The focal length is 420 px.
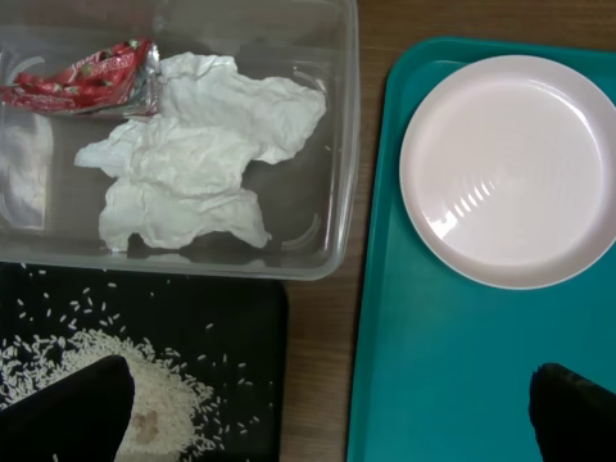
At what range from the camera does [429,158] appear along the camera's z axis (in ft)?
1.115

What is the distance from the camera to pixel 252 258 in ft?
1.144

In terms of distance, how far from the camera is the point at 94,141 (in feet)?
1.181

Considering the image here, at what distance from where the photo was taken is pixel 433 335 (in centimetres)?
34.1

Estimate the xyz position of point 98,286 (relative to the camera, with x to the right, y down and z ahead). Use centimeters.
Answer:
(-17.5, 4.7, 36.0)

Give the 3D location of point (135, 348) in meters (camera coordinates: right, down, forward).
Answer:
(-0.143, 0.098, 0.355)

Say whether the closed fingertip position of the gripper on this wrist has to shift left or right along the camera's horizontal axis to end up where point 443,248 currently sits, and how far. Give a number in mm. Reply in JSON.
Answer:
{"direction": "right", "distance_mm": 105}

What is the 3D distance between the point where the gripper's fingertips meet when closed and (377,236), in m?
0.253

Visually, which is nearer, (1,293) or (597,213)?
(597,213)

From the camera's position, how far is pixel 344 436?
0.344 meters

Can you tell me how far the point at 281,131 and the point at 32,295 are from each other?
25.1 centimetres

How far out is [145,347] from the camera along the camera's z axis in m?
0.355

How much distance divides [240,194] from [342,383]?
0.175m

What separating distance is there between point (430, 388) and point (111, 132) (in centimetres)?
34.1

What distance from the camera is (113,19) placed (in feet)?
1.114

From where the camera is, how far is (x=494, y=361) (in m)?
0.336

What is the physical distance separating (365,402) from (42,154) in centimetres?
33.9

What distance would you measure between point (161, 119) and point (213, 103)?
0.045m

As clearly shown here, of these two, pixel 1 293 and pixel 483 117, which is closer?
pixel 483 117

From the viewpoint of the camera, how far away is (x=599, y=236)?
0.321 meters

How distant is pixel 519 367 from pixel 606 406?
0.305 m

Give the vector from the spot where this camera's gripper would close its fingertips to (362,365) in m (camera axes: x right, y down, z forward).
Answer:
(0.040, 0.076, 0.244)

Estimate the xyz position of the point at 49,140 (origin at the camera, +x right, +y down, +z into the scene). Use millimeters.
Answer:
(-217, -76, 363)

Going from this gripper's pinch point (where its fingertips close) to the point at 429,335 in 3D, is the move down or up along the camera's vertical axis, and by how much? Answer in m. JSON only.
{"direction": "down", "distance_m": 0.053}

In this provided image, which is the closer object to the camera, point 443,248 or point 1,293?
point 443,248
